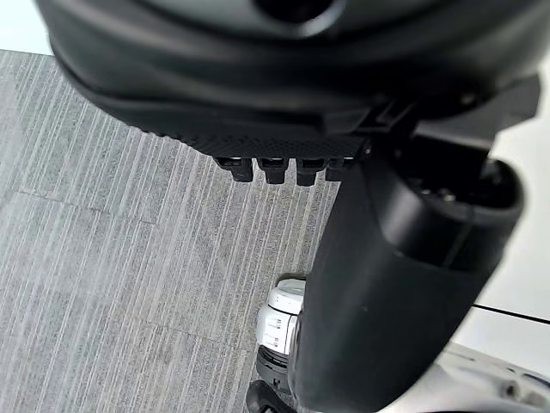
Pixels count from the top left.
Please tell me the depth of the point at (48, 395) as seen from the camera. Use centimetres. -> 62.8 cm
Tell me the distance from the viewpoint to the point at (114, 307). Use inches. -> 25.0 in
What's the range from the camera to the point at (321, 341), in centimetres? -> 7.1 cm
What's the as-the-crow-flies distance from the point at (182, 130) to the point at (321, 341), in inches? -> 2.6 in
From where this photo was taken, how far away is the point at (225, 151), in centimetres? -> 7.9 cm
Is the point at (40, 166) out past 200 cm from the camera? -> no
